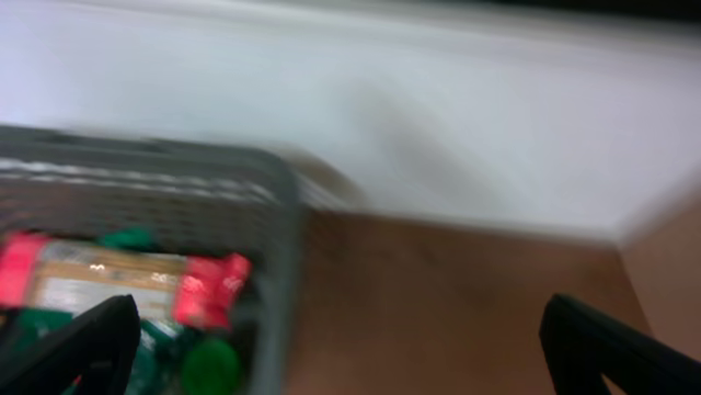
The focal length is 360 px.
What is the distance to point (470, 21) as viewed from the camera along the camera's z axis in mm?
385

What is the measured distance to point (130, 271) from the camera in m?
0.43

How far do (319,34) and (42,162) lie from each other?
1.132 ft

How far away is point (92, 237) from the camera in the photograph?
0.50 meters

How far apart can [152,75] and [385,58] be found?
0.992 ft

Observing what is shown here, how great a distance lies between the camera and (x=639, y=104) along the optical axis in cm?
46.2

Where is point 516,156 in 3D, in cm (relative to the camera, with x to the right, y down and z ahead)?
(26.2, -6.1, 54.8)

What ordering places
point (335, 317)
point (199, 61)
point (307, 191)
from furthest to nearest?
point (307, 191)
point (335, 317)
point (199, 61)

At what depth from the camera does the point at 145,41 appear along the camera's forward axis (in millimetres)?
422

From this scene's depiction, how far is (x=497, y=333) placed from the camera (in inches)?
22.70

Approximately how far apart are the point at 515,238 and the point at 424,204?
7.78 inches

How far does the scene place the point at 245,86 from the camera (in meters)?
0.47

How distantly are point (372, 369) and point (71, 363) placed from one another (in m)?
0.52

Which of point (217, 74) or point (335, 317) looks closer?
point (217, 74)

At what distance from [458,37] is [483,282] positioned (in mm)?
418

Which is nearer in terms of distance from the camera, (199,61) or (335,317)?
(199,61)

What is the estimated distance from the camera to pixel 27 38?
0.42m

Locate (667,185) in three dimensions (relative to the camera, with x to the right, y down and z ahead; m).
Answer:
(0.528, -0.016, 0.580)

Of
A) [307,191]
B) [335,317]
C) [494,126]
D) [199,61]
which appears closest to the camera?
[199,61]

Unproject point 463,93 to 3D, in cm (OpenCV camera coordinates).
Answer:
(15.2, -13.3, 46.3)

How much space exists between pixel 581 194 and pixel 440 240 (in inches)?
9.90

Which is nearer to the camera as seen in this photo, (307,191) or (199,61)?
(199,61)

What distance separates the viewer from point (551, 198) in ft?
2.04
